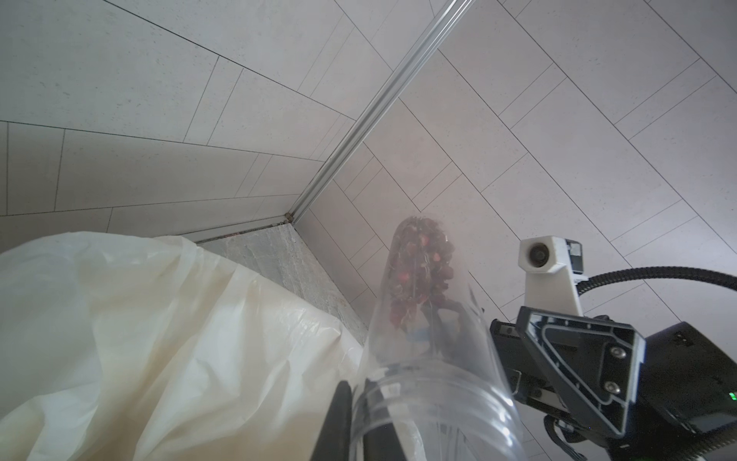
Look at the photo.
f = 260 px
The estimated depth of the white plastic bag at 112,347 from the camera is 0.158 metres.
